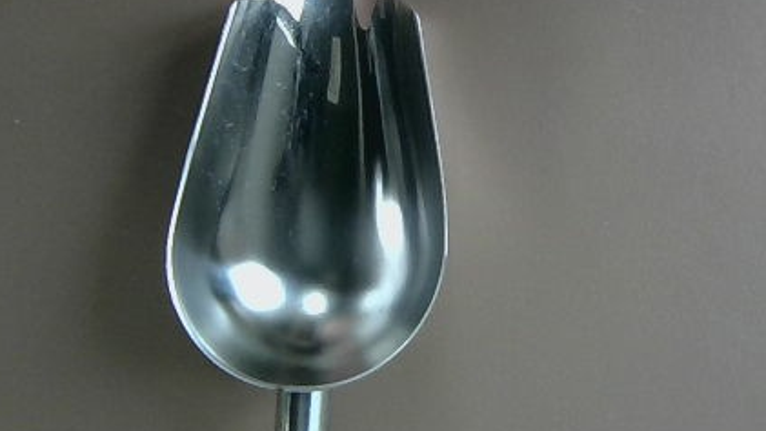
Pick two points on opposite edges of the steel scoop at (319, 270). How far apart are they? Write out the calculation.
Physical size ≈ 9.7 cm
Opposite edges: (168, 231), (434, 300)
Apparent size = √((434 − 168)² + (300 − 231)²) = 275 px
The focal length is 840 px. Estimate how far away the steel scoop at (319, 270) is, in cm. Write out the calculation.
Depth = focal length × physical size ÷ apparent size = 840 × 9.7 ÷ 275 = 29.6 cm
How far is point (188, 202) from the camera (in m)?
0.299
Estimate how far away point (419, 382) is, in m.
0.333
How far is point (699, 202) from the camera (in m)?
0.328
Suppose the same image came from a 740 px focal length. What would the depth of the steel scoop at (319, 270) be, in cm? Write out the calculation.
Depth = focal length × physical size ÷ apparent size = 740 × 9.7 ÷ 275 = 26.1 cm
